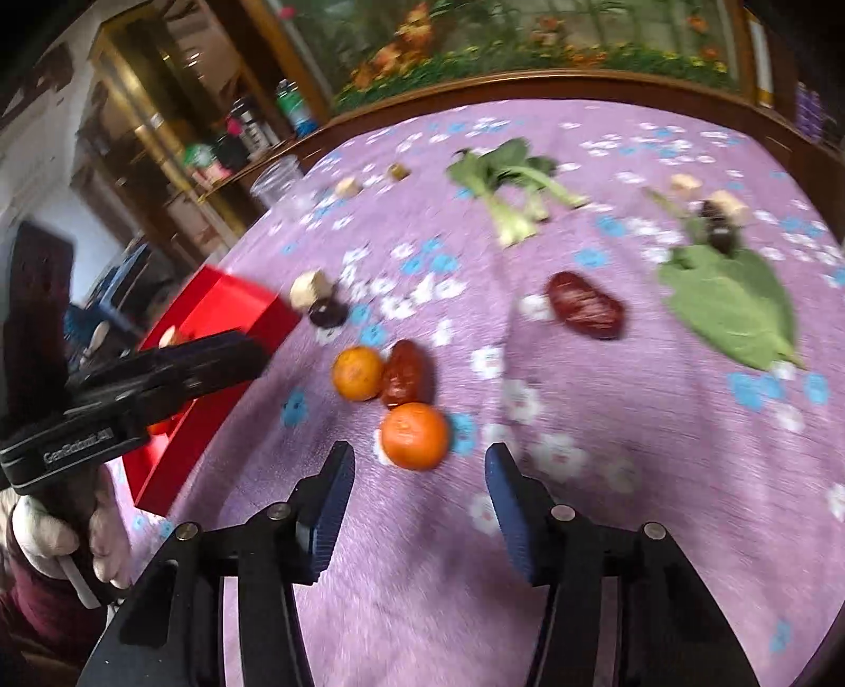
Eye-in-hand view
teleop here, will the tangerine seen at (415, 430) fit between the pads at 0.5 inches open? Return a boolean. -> false
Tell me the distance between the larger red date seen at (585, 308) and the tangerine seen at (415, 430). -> approximately 4.3 inches
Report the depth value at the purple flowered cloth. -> approximately 5.1 inches
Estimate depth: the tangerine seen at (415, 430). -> approximately 5.9 inches
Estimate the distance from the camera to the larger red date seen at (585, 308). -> approximately 6.1 inches
